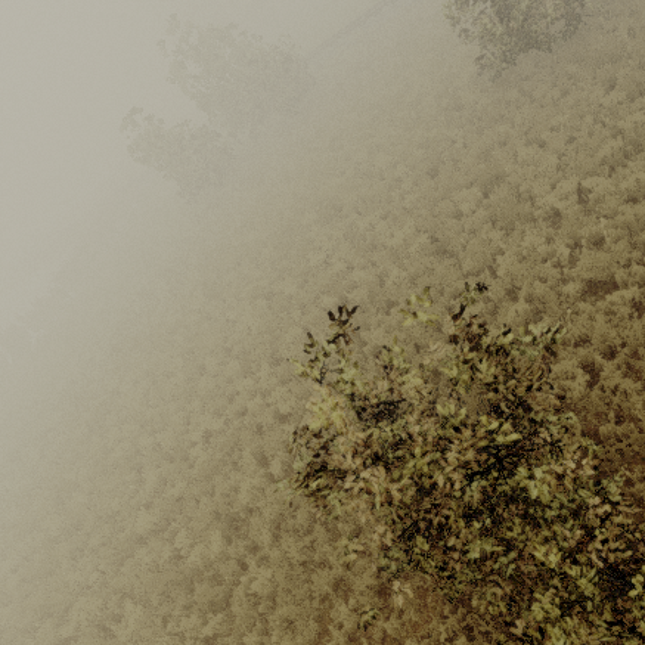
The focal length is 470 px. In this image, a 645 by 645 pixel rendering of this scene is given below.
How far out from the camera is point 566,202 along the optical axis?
33.9 ft

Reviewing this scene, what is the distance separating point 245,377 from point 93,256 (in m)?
26.8

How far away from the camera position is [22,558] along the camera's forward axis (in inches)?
580

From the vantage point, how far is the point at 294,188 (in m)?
21.7

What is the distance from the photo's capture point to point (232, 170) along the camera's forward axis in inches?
1122

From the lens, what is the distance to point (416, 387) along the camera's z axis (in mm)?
4274

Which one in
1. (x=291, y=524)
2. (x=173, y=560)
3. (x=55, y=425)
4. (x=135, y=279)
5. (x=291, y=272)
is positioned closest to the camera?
(x=291, y=524)

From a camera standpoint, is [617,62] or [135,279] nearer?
[617,62]

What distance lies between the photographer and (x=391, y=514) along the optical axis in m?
3.72

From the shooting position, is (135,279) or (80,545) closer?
(80,545)

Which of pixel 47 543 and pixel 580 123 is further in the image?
pixel 47 543

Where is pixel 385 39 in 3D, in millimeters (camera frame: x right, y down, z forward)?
(3825, -16459, 29220)

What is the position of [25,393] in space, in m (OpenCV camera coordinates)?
(-15.03, 3.72, 24.80)

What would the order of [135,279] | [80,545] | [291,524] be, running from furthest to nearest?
[135,279] → [80,545] → [291,524]

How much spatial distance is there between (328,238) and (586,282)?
9357 millimetres

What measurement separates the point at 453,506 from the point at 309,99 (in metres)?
30.1

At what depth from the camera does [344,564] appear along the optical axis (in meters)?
7.84

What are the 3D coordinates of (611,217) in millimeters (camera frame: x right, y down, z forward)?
(6002, -2142, 9664)

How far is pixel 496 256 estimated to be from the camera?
408 inches

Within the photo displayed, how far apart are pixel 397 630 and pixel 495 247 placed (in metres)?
8.14

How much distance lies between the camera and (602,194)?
997cm

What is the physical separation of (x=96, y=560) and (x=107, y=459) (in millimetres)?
3910

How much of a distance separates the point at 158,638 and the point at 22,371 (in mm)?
23518
